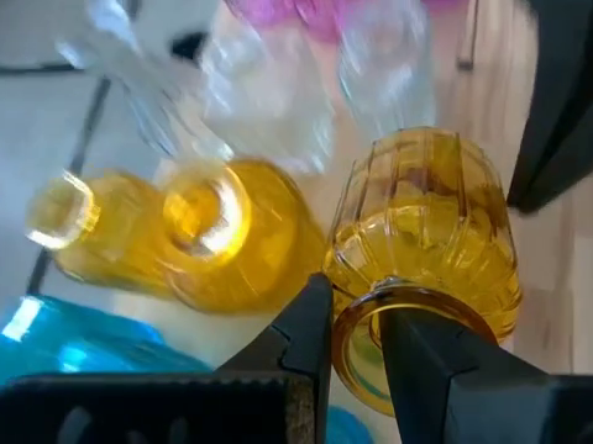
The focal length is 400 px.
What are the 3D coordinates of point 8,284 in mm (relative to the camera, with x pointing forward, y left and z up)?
(1733, 1196, -260)

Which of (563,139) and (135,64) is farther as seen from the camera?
(135,64)

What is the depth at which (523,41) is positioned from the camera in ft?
1.280

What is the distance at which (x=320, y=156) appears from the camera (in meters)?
0.246

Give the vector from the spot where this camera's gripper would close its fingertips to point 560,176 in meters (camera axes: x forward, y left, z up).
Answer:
(0.028, -0.077, 0.036)

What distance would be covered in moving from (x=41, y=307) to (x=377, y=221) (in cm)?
17.9

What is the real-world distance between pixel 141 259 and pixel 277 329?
146 mm

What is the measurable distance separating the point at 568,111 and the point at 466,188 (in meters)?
0.063

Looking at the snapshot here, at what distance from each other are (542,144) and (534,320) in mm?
232

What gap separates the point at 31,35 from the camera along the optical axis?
225.8 centimetres

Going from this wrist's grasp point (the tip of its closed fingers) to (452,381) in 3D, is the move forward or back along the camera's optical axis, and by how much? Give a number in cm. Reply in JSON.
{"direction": "back", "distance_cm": 5.1}

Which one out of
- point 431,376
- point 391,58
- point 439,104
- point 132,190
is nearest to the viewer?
point 431,376

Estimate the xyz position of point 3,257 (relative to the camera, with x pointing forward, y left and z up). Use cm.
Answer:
(179.1, 125.5, -15.2)

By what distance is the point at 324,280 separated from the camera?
0.329 ft

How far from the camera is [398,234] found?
0.098 m

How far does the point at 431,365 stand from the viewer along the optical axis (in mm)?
65

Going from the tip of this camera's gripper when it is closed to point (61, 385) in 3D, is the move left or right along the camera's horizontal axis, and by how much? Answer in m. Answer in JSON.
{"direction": "left", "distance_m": 0.038}

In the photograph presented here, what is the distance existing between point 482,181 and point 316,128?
13.5 cm

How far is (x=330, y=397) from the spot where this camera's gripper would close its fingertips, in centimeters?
12.7

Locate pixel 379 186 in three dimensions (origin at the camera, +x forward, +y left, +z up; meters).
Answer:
(0.111, -0.023, 0.010)

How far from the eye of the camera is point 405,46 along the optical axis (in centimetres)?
18.5

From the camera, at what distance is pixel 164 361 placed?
0.178 metres

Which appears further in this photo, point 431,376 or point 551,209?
point 551,209

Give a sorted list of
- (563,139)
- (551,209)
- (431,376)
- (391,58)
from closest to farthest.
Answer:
(431,376)
(563,139)
(391,58)
(551,209)

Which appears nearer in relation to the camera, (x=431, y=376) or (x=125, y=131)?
(x=431, y=376)

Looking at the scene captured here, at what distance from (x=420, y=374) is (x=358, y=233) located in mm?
40

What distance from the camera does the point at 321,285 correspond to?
9.7 cm
